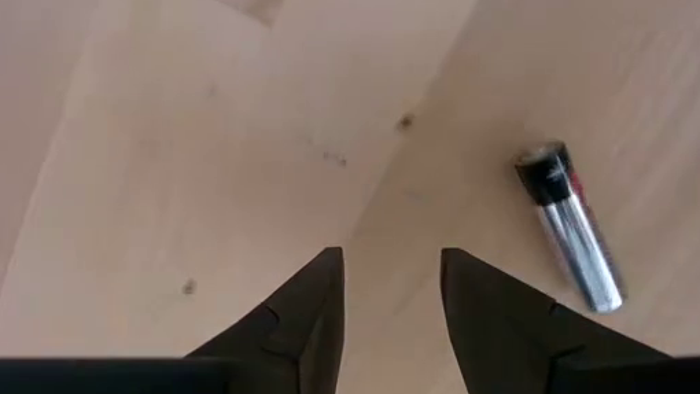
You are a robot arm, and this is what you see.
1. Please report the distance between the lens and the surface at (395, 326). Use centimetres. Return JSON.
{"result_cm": 13.9}
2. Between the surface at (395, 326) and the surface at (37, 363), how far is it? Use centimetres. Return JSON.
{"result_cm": 11.4}
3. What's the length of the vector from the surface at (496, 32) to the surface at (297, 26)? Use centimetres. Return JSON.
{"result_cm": 5.4}
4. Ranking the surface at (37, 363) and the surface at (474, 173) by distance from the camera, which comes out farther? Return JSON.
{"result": "surface at (474, 173)"}
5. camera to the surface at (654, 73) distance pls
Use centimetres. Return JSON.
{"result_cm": 12.0}
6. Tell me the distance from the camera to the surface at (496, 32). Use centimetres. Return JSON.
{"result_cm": 11.9}
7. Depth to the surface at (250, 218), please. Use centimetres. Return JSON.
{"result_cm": 13.3}
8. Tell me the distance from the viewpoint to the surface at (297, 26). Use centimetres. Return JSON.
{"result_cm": 12.1}
